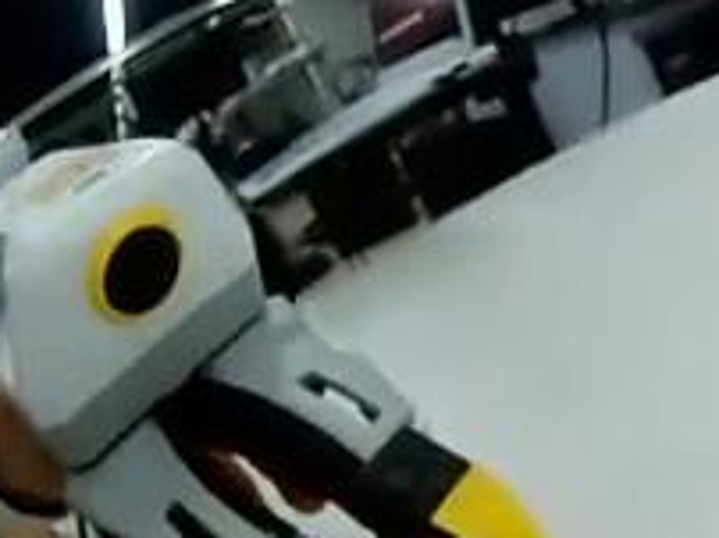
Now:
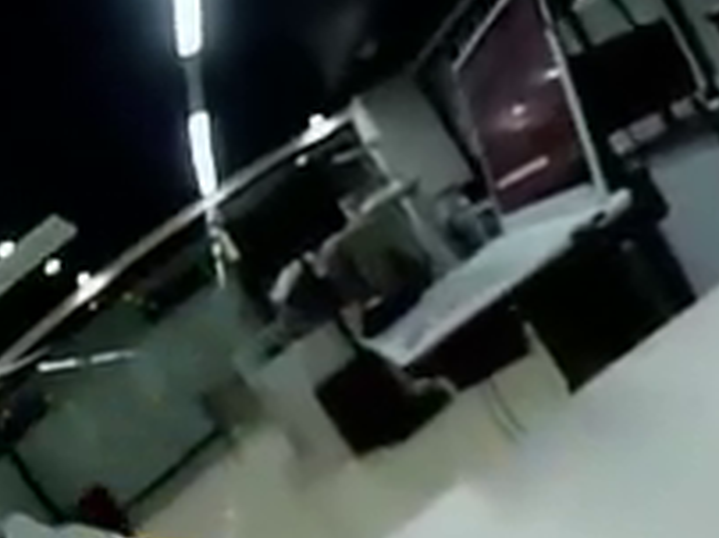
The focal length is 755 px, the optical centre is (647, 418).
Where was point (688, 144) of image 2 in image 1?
[594, 29]
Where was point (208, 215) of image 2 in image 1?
[113, 72]
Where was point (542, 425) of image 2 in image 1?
[383, 259]
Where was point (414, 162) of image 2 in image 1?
[323, 28]
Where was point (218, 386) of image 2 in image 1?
hidden
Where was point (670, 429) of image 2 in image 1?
[497, 265]
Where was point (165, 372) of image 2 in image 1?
hidden
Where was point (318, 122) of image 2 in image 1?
out of view
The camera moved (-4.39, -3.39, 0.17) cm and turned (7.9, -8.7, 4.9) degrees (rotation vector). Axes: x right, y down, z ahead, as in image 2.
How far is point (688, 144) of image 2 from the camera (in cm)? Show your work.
In image 1: (594, 29)
Lens distortion: too large to triangulate
Depth by eye ≈ 209.7 cm
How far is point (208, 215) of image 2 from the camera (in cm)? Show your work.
In image 1: (113, 72)
Lens distortion: too large to triangulate
Depth by eye ≈ 418.0 cm
